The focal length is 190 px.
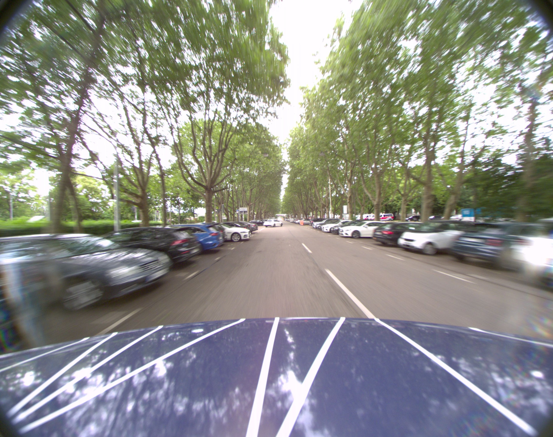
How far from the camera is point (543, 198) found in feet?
44.7

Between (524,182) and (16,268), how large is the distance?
24954 mm

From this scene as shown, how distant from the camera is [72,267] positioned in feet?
12.2

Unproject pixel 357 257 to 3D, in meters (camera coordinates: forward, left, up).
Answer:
(8.47, -3.47, -1.60)

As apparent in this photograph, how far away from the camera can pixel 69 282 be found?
3421 mm

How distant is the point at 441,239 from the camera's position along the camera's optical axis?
8.26 m

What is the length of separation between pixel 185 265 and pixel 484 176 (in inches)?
871

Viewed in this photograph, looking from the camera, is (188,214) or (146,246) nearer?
(146,246)

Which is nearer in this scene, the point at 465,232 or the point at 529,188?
the point at 465,232

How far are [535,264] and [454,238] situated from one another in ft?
14.4

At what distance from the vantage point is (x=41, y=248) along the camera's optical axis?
3.98 m

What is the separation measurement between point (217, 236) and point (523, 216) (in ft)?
69.8

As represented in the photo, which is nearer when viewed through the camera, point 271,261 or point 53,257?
point 53,257

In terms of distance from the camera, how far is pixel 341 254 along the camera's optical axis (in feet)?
30.1

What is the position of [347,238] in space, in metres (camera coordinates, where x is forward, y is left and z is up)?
(16.32, -5.89, -1.48)

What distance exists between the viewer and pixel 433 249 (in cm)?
826

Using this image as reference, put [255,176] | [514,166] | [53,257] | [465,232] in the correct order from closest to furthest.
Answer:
[53,257] → [465,232] → [514,166] → [255,176]

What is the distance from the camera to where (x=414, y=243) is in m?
8.64

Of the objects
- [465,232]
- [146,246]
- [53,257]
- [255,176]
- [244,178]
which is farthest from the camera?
[244,178]

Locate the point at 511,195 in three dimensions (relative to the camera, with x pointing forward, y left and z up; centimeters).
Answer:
(1488, -1794, 196)

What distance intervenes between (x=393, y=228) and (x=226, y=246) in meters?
9.74

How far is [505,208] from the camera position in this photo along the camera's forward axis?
14.8m

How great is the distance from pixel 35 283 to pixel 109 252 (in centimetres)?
155
